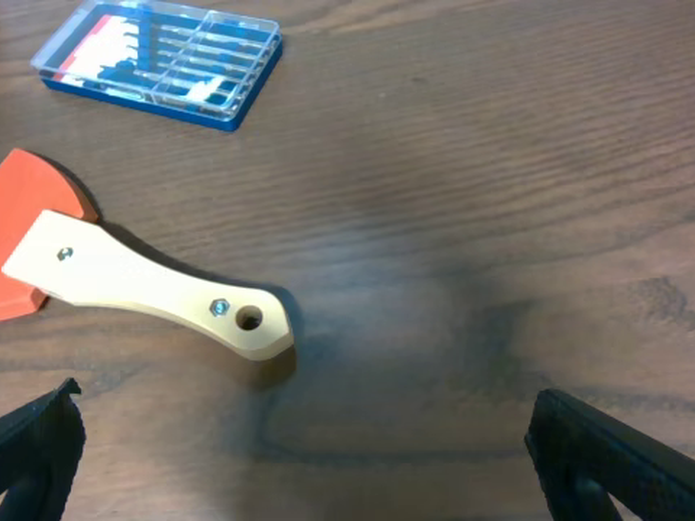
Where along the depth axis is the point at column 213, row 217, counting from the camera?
21.7 centimeters

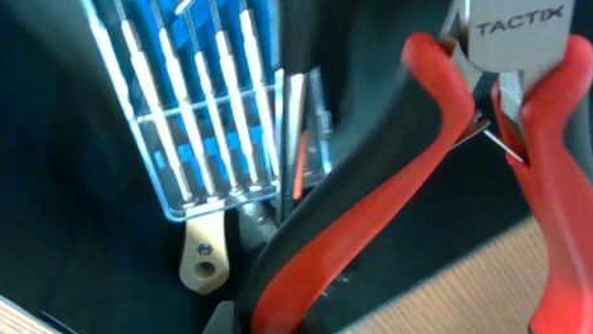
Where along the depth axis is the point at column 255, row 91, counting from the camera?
15.0 centimeters

